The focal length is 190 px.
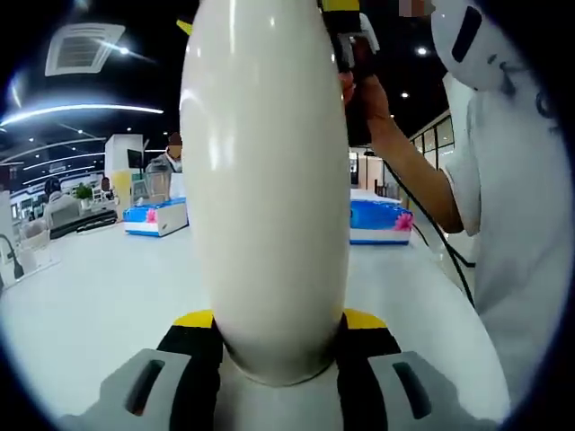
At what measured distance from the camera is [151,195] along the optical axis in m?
0.537

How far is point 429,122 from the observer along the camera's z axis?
2994 mm

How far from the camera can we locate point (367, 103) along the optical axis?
0.141m

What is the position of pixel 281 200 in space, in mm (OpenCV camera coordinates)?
(-1, -6, 53)

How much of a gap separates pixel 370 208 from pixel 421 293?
14.6cm

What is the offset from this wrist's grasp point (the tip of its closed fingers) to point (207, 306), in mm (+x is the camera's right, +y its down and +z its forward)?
(-64, 19, 13)

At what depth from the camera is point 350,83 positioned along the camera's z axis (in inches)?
4.47

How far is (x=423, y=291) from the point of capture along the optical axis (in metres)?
0.139

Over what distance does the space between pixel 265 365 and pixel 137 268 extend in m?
0.217

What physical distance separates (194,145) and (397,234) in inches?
11.16

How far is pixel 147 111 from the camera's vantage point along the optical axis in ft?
9.748

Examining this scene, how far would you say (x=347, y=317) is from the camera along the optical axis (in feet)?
0.284

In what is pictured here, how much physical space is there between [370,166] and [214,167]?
5.153 m

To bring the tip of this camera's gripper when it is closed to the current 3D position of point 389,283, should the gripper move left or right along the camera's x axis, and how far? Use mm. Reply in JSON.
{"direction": "right", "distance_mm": 105}

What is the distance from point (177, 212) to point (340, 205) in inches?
14.94

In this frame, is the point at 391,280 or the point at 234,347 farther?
the point at 391,280

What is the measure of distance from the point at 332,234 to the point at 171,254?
0.829 ft

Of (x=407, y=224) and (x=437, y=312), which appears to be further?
(x=407, y=224)

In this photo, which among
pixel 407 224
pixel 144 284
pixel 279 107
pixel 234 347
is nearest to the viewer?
pixel 279 107

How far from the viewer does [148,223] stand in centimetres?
29.7

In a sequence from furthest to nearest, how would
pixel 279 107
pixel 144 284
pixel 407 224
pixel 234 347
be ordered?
pixel 407 224 → pixel 144 284 → pixel 234 347 → pixel 279 107

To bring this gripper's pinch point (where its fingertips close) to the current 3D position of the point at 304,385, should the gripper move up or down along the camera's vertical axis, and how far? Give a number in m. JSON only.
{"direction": "down", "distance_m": 0.033}

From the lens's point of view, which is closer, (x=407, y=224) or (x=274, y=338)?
(x=274, y=338)

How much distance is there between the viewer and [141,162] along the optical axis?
272.0 centimetres

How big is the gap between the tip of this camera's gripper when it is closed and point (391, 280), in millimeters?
118

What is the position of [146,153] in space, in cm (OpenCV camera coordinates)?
(-393.4, -195.4, 401.1)

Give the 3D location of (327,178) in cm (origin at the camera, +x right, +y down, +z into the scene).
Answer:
(1.2, -1.4, 5.6)
